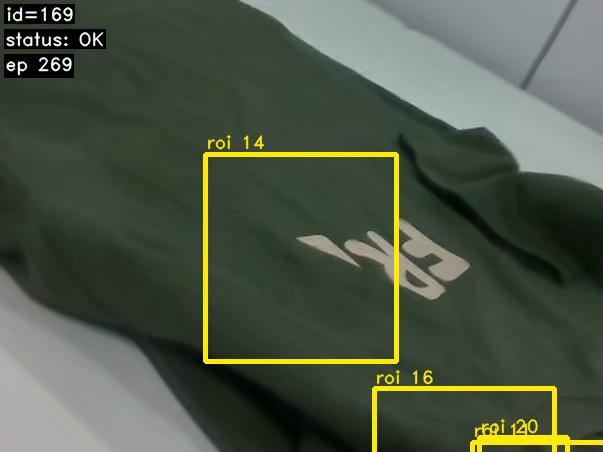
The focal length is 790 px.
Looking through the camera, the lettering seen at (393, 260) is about 394mm away.
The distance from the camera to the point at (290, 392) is 254mm.
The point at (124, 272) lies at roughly 250mm from the camera.
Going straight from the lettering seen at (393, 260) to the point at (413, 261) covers 16mm.
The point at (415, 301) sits 367mm from the camera.
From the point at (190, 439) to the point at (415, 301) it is 156mm.
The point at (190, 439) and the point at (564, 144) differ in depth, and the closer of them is the point at (190, 439).
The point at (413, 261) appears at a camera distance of 404mm.
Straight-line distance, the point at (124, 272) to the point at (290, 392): 66mm.
